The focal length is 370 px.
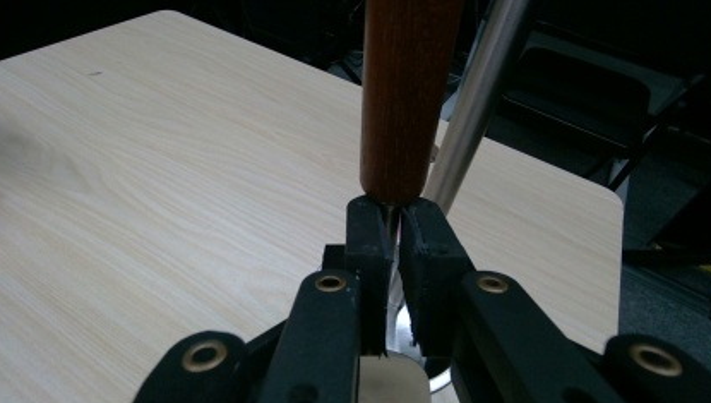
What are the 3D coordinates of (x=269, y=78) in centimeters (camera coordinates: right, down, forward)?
(-12.8, -18.4, 55.6)

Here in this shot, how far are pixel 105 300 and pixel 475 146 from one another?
11.98 inches

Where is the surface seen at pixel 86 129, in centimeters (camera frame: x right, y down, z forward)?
(-31.3, -8.4, 43.2)

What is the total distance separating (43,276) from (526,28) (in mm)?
385

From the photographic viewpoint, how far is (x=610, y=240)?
0.411 meters

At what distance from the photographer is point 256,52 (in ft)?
1.982

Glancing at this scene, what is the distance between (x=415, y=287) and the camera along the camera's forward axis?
0.269 ft

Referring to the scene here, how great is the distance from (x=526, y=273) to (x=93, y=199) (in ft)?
1.423

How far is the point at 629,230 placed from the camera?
1257mm

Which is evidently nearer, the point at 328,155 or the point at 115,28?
the point at 328,155

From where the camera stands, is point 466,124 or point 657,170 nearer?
point 466,124

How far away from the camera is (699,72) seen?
31.66 inches

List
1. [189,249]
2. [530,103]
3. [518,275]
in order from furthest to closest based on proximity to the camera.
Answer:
[530,103]
[518,275]
[189,249]

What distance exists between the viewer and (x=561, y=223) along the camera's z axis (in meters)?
0.420

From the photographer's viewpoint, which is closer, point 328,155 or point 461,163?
point 461,163

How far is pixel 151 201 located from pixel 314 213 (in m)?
0.163

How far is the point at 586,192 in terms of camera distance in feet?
1.515

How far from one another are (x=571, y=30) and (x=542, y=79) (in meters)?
0.200

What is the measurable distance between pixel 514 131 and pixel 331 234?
1460mm

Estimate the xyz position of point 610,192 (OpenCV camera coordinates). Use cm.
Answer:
(32.4, -1.1, 46.8)

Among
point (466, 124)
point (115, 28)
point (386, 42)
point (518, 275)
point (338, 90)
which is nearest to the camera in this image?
point (386, 42)

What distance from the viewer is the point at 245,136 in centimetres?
45.8

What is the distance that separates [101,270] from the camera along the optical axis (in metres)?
0.316
